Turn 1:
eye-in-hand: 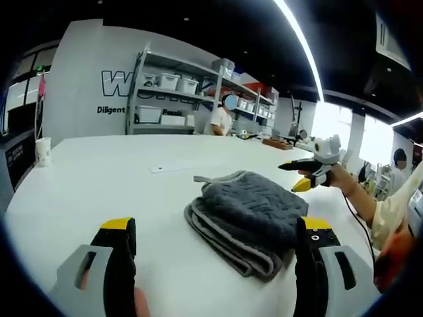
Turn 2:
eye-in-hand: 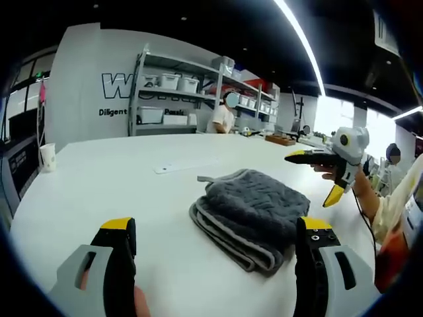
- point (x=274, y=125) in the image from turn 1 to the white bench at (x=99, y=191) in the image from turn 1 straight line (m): 5.84
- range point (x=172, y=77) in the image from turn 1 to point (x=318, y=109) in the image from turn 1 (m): 6.09
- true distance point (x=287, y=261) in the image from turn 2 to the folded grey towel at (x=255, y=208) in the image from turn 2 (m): 0.10
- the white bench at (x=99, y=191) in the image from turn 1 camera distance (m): 0.22
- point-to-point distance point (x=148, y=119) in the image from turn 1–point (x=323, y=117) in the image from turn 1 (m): 6.45
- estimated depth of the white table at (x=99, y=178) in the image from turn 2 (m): 0.28
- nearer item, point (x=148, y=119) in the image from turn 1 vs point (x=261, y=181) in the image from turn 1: point (x=261, y=181) in the image from turn 1
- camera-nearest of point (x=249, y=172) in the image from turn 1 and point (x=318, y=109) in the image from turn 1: point (x=249, y=172) in the image from turn 1
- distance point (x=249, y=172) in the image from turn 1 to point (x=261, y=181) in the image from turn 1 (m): 0.05
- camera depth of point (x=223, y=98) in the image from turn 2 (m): 2.04
